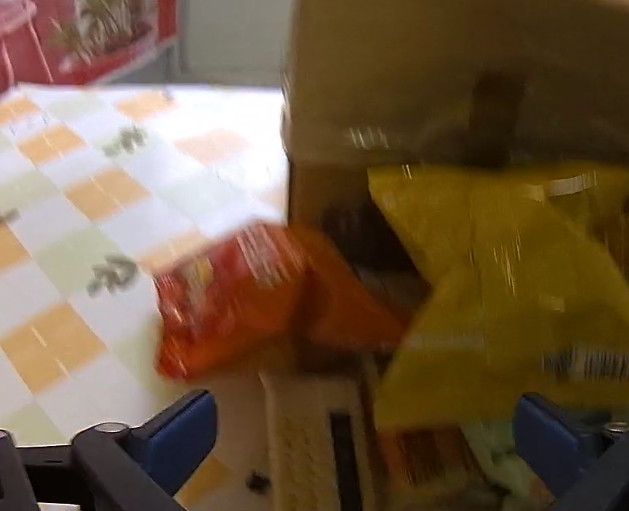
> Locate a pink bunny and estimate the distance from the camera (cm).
Not found
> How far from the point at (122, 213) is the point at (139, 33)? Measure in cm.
Around 114.2 centimetres
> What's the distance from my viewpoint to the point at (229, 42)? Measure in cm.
Around 157.0 centimetres
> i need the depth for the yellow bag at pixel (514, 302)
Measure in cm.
Around 18.9 centimetres
